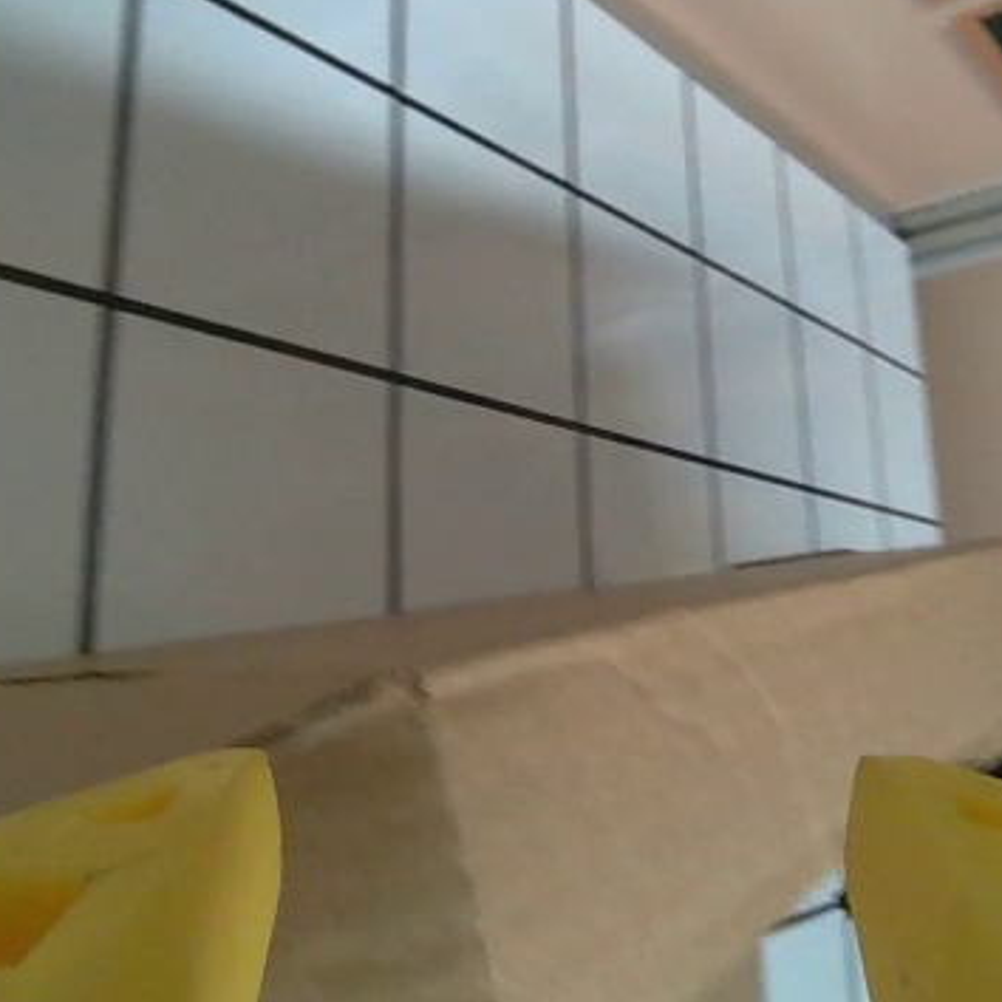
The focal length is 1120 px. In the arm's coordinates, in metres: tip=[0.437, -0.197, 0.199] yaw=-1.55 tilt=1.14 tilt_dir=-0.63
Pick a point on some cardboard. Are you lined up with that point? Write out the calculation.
Cardboard: at (559, 805)
Spot straight below the gripper: (325, 806)
Error right in the image ≈ 0.034 m
Error up in the image ≈ 0.000 m
Image right, in the arm's axes = (cos(yaw), sin(yaw)) = (cos(-1.55), sin(-1.55)) = (0.021, -1.000)
Image up, in the arm's axes = (-sin(yaw), cos(yaw)) = (1.000, 0.021)
Move = error right · image right + error up · image up = 0.034 · (0.021, -1.000) + 0.000 · (1.000, 0.021) = (0.001, -0.034) m
Target = tip + move = (0.437, -0.197) + (0.001, -0.034) = (0.438, -0.231) m
Length of the move = √(0.001² + (-0.034)²) = 0.034 m
Lined up (within 0.02 m)? 0.034 ≥ 0.02, so no
